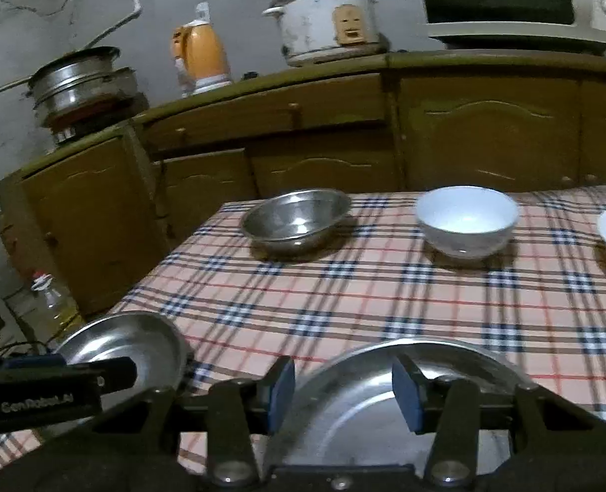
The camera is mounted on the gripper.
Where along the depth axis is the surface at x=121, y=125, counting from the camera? Somewhere near 99.8 cm.
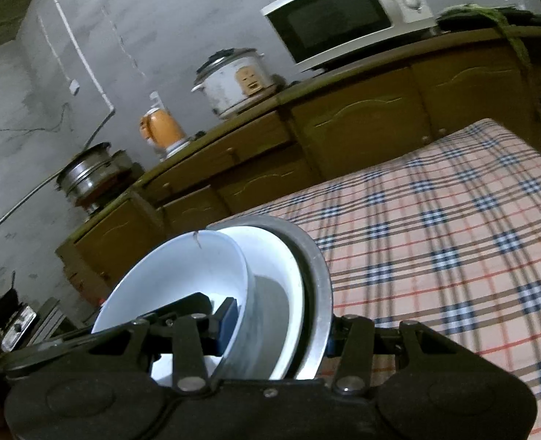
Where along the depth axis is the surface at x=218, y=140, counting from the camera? Somewhere near 84.6 cm.
